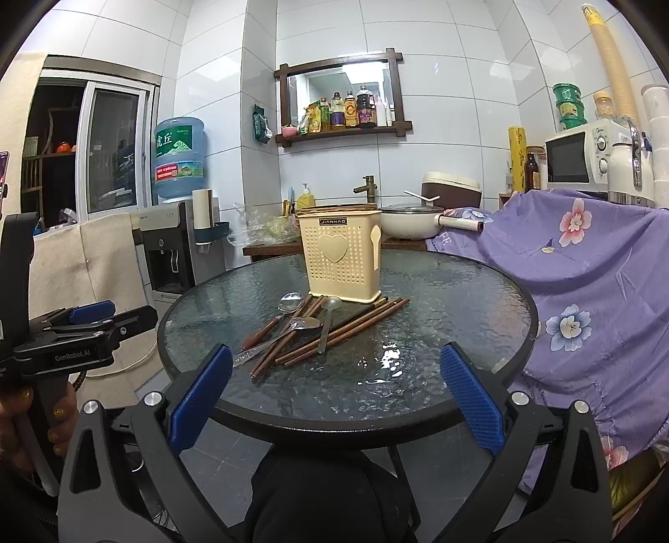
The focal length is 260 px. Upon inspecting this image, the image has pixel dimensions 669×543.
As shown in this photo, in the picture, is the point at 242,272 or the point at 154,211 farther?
the point at 154,211

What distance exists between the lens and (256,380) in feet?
0.854

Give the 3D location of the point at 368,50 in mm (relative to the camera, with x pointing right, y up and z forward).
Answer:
(206, 1316, 1111)

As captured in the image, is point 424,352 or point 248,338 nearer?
point 424,352

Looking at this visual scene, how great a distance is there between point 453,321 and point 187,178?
1162 mm

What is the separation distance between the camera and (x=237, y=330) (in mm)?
377

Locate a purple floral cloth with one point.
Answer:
[586, 267]

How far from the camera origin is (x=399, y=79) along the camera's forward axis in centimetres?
112.2

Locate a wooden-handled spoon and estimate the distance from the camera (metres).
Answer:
(276, 320), 0.393 metres

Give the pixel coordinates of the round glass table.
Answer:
(460, 301)

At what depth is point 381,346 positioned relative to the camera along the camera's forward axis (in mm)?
317

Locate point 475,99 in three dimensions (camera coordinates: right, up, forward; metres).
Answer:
(0.800, 0.973, 1.061)

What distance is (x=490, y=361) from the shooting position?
0.249 meters

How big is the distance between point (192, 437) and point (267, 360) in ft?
0.745

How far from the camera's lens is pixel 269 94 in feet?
4.062

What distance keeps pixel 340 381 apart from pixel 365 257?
22.5 cm

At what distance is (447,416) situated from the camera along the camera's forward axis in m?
0.189

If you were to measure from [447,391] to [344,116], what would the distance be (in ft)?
4.510

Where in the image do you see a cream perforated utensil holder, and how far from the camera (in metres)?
(341, 259), 0.446 metres

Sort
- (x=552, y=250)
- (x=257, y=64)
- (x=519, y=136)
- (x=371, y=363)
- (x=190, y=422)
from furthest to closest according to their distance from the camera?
(x=257, y=64), (x=519, y=136), (x=552, y=250), (x=371, y=363), (x=190, y=422)

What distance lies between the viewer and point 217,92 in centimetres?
99.8
